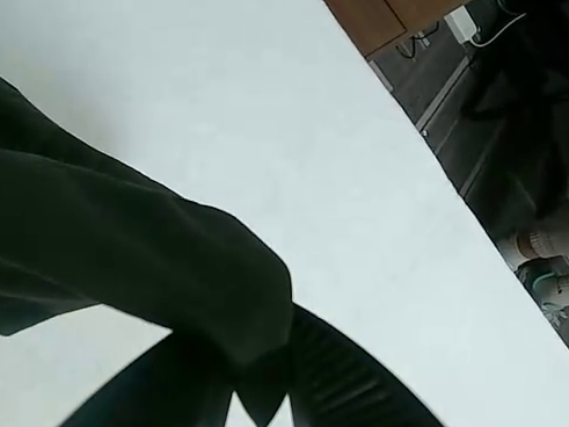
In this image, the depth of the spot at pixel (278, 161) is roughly 293 millimetres.
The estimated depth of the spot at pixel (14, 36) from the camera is 229 millimetres.
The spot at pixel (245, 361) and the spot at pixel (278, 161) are 188 millimetres apart.
